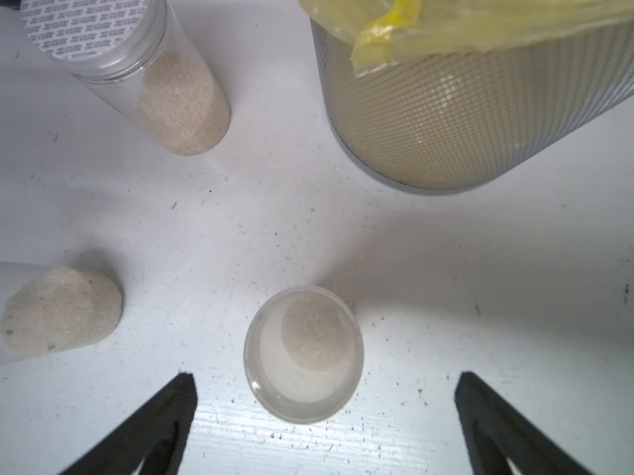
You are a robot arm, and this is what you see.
How far away from the viewer does pixel x=110, y=16 sit? Answer in centimeters.
16.3 centimetres
Which is nearest the camera out of pixel x=566, y=95 and pixel x=600, y=352?
pixel x=566, y=95
Depth estimate for pixel x=396, y=379, please. Answer in centimeters.
22.4 centimetres
Estimate the camera's range to pixel x=433, y=215. Answer in centimeters.
24.7 centimetres
What's the depth to pixel x=157, y=146? Answer in centimeters.
28.4 centimetres
Could you estimate how far pixel x=243, y=297 is from the camera? Answer in centimeters.
24.7 centimetres
How far would I have to move to get from pixel x=433, y=215 to pixel x=157, y=146 in a straight line? Answer in centimeters.
28.7 centimetres
